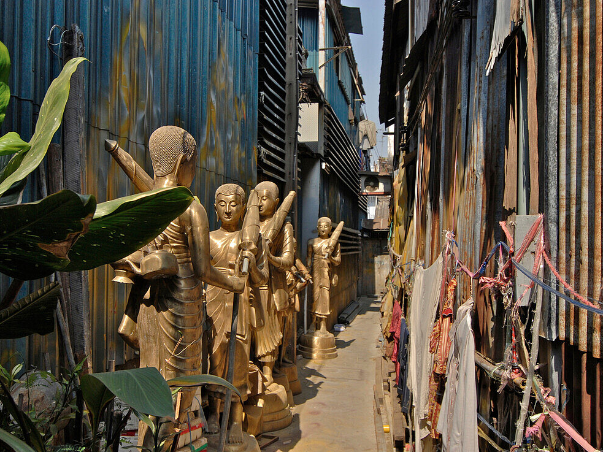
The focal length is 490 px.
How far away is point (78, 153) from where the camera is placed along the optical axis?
3.02 meters

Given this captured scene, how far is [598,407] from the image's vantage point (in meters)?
1.73

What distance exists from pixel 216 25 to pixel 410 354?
4.28m

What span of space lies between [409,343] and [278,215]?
196 centimetres

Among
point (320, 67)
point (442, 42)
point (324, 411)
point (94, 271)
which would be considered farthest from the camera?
point (320, 67)

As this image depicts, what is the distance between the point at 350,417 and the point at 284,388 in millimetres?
864

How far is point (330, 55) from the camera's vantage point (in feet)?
46.2

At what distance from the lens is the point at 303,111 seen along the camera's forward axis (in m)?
10.3

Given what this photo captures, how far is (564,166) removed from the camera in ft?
6.44

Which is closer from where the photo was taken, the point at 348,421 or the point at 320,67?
the point at 348,421

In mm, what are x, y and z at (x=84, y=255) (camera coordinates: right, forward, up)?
(-421, 947, -57)

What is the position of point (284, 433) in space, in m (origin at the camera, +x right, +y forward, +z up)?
(-0.18, 5.36, -2.28)

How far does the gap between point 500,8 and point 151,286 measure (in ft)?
8.26

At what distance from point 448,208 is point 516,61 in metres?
1.76

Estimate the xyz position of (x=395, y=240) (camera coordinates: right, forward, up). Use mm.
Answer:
(2313, 12007, -363)

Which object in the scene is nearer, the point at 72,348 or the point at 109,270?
the point at 72,348

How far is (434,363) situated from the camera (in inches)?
132

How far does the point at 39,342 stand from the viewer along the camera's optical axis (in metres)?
2.93

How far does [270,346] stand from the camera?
18.8 feet

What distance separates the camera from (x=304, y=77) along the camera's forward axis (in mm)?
10398

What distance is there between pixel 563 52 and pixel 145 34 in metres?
3.47

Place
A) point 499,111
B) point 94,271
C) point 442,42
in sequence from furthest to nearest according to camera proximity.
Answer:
point 442,42 → point 94,271 → point 499,111

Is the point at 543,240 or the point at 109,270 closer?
the point at 543,240
